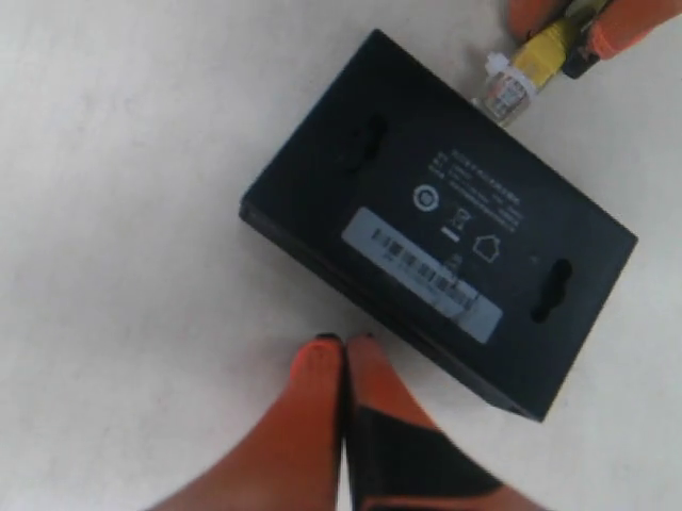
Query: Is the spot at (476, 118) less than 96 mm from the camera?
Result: no
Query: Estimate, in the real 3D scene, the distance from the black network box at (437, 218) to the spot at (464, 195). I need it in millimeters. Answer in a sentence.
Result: From the black network box at (437, 218) to the spot at (464, 195) it is 9 mm.
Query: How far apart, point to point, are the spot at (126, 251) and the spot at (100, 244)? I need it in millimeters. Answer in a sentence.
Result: The distance separating the spot at (126, 251) and the spot at (100, 244) is roughly 6 mm.
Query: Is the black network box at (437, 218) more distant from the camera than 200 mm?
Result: no
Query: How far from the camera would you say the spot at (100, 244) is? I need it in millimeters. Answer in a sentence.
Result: From the lens, the spot at (100, 244) is about 124 mm away.
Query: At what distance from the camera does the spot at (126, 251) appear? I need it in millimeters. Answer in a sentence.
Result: The estimated depth of the spot at (126, 251) from the camera is 125 mm.
